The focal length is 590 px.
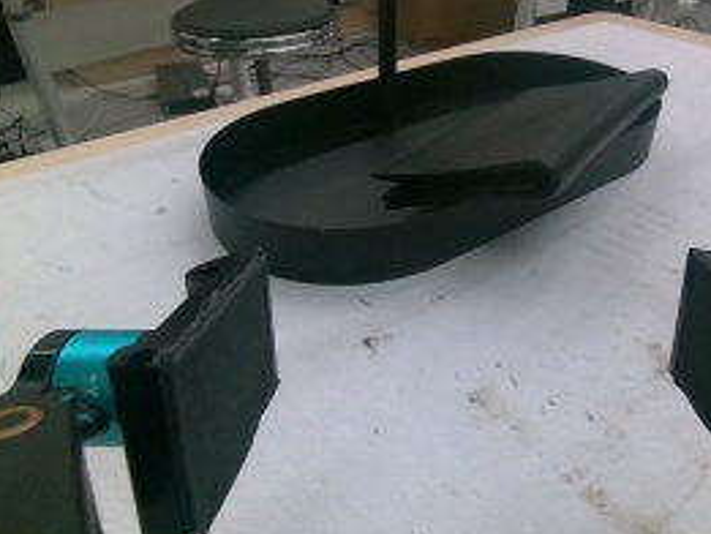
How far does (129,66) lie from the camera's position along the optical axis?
2363 mm

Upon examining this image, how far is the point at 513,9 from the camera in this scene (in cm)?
257.9

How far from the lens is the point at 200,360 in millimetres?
75

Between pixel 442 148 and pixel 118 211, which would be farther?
pixel 118 211

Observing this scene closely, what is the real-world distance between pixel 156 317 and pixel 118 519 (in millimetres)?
95

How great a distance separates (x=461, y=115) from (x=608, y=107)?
0.135 meters

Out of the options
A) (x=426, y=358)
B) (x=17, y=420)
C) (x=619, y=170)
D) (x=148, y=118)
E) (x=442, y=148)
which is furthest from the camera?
(x=148, y=118)

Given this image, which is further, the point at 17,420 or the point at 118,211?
the point at 118,211

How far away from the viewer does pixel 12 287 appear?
286mm

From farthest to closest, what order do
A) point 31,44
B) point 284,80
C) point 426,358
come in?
point 284,80, point 31,44, point 426,358

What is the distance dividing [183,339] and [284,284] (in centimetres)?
20.0

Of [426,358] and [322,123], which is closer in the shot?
[426,358]

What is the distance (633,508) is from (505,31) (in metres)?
2.767

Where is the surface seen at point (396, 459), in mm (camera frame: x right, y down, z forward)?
(14, 63, 192)

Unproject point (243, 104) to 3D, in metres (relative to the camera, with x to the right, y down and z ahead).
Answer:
(-0.089, -0.132, 0.497)

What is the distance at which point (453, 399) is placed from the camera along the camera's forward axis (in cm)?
21.1

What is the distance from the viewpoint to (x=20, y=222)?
0.334 m

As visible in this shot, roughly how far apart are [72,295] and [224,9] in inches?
40.75

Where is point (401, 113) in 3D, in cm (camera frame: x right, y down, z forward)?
(3.3, -10.7, 41.5)

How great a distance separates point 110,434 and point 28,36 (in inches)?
68.83

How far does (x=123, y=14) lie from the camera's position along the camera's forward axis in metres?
1.675

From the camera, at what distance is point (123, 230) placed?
0.320 metres

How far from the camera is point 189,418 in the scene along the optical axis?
0.072 m
